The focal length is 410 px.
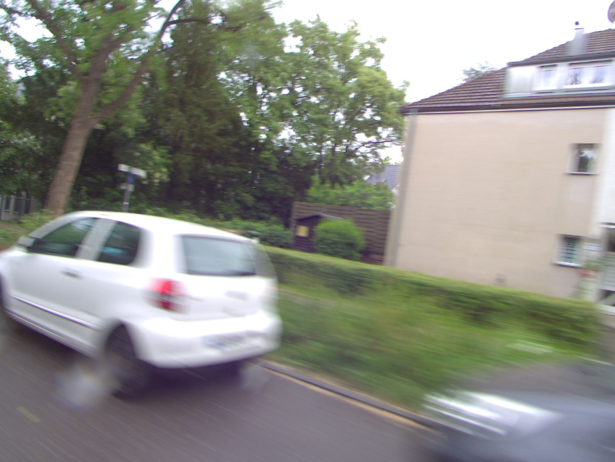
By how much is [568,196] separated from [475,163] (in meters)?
2.95

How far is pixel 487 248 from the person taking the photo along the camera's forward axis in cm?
1294

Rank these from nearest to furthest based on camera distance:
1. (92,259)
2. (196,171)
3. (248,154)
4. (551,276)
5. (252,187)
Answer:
(92,259) → (551,276) → (196,171) → (248,154) → (252,187)

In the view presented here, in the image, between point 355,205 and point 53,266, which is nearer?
point 53,266

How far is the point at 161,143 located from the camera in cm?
1900

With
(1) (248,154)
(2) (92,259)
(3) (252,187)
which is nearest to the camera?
(2) (92,259)

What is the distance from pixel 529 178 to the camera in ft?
40.6

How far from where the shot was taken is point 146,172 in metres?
17.9

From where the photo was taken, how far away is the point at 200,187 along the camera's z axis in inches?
832

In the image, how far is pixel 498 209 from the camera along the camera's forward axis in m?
12.8

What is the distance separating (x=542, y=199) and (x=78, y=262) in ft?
40.7

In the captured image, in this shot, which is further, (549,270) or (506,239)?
(506,239)

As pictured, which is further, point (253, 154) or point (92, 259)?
point (253, 154)

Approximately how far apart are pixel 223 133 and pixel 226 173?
228 centimetres

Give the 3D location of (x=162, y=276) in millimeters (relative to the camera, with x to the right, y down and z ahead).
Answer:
(-1210, 366, 3513)

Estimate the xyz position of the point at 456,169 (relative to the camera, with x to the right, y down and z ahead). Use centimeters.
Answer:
(510, -203, 1379)

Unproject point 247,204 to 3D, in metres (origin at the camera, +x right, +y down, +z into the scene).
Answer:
(-3.70, -1.61, 25.81)

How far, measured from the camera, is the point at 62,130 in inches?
694

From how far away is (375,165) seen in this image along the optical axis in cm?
2830

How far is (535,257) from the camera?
12072 millimetres

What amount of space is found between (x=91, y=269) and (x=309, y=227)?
13525 mm

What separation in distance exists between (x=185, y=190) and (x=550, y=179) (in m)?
15.8

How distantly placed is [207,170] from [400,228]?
9.92m
